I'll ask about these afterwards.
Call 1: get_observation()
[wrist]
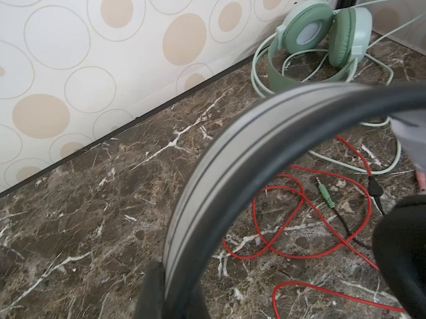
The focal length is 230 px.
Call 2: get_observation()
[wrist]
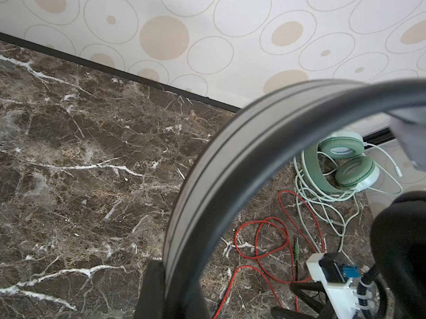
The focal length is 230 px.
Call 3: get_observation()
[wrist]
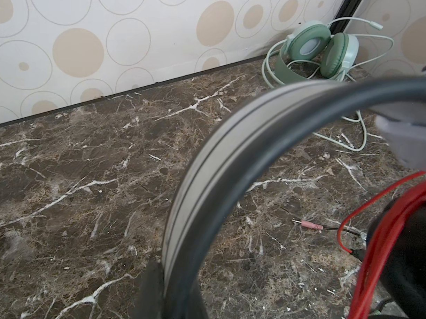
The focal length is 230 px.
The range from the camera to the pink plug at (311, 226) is 432 mm.
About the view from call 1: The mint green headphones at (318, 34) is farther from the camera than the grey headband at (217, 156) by 444 mm.
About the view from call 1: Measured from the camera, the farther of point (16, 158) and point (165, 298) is point (16, 158).
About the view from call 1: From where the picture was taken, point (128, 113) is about 526 mm away.
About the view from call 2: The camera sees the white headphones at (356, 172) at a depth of 709 mm.
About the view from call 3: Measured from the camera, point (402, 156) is 111 mm away.
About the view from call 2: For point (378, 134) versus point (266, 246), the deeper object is point (378, 134).
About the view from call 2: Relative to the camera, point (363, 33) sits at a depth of 513 mm.
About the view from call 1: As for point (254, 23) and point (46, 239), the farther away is point (254, 23).
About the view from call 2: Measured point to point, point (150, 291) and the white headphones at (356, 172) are 747 mm apart.
